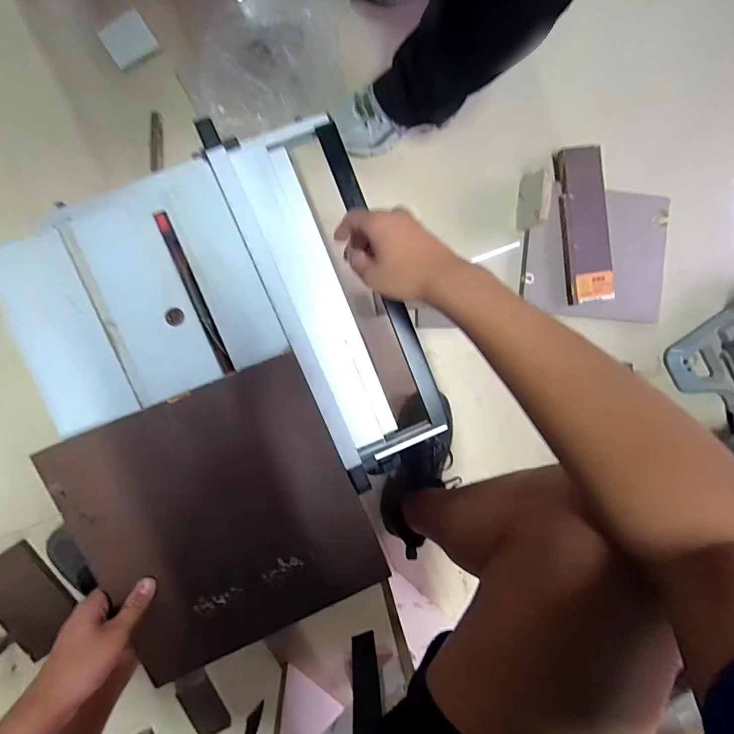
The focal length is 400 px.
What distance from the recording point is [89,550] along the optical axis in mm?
441

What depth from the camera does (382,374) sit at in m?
0.768

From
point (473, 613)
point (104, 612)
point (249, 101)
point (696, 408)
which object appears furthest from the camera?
point (696, 408)

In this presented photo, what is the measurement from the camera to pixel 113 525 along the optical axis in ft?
1.453

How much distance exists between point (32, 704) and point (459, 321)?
49.4cm

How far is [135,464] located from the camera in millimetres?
438

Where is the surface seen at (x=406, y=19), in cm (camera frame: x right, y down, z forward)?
(7.3, -64.4, 73.5)

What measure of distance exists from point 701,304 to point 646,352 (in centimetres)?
14.5

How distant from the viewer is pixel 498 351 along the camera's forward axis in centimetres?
30.4

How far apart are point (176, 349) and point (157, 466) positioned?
0.134 m

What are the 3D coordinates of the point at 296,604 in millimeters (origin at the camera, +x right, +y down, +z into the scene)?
(-82, 279, 465)

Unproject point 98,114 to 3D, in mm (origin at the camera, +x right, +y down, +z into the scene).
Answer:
(-492, -463, 726)

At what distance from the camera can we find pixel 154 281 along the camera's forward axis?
1.469 feet

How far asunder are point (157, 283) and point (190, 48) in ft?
1.760

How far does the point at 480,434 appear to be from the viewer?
77.7cm

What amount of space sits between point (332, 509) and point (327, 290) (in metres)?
0.255

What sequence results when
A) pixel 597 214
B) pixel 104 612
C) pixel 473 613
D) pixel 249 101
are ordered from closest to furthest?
pixel 473 613
pixel 104 612
pixel 249 101
pixel 597 214

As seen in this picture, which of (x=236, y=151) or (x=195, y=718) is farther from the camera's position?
(x=195, y=718)

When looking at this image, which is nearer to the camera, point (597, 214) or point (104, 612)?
point (104, 612)

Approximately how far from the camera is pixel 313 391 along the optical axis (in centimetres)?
45.2

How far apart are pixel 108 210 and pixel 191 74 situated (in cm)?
45.2

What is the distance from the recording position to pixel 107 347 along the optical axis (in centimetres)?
44.7

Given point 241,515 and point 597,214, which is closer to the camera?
point 241,515
